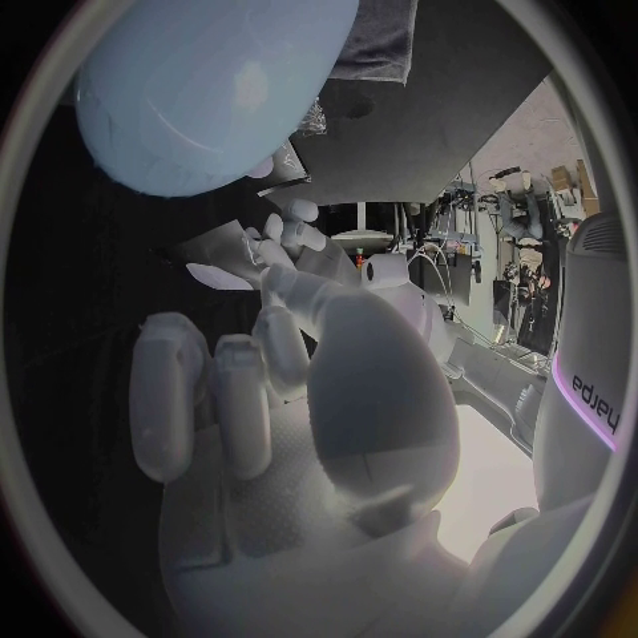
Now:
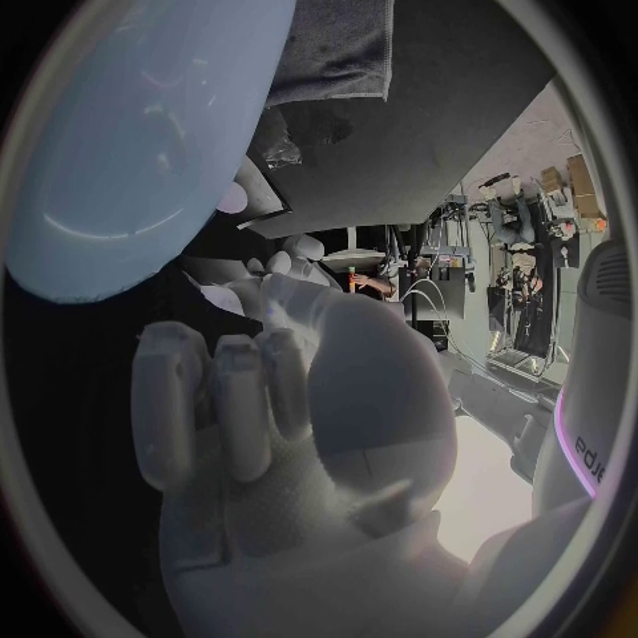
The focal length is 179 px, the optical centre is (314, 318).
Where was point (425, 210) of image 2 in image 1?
[435, 190]
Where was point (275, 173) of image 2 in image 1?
[301, 141]
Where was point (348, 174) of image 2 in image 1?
[367, 148]
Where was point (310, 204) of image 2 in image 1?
[328, 175]
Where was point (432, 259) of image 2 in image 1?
[440, 244]
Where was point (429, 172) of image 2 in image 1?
[440, 152]
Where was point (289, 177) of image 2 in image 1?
[313, 147]
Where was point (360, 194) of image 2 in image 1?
[376, 169]
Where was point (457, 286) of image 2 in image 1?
[464, 274]
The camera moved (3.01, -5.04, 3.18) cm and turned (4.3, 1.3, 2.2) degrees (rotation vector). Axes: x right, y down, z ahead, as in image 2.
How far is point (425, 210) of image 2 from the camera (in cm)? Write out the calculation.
Same point in image 1: (435, 190)
Lens distortion: too large to triangulate
Depth ≈ 44.1 cm
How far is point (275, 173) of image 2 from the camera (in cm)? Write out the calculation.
Same point in image 1: (301, 141)
Lens distortion: too large to triangulate
Depth ≈ 30.7 cm
